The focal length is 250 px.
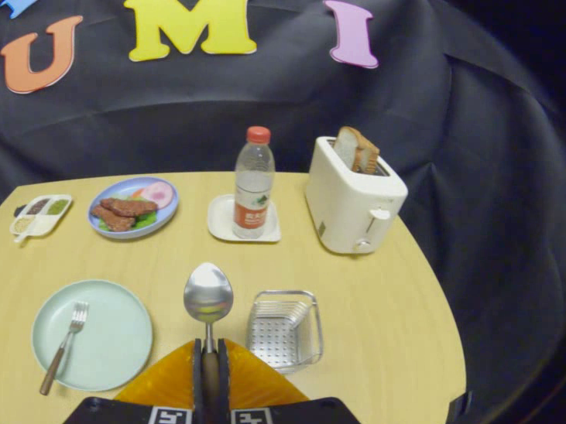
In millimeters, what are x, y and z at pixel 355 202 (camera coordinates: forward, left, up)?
(370, -112, 18)

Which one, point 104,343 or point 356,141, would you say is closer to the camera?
point 104,343

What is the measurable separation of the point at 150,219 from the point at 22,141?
659 millimetres

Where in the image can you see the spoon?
(208, 299)

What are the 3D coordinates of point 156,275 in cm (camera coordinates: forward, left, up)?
(36.0, 20.4, -11.9)

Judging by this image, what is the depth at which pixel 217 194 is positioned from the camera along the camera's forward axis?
1.833ft

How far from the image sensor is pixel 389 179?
0.381 m

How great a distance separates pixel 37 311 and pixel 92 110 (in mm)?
632

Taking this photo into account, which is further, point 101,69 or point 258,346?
point 101,69

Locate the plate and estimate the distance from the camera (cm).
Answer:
(114, 337), 24.3 cm

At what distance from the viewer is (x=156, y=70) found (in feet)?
1.644

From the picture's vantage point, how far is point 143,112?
568 mm

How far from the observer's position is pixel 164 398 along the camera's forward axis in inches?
2.29

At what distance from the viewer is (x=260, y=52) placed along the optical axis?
53.6 centimetres

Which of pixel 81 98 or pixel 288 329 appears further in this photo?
pixel 81 98

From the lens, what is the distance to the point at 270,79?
1.951 feet

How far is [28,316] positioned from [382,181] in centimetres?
64.5

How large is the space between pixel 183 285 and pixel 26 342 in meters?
0.310

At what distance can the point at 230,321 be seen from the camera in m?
0.317
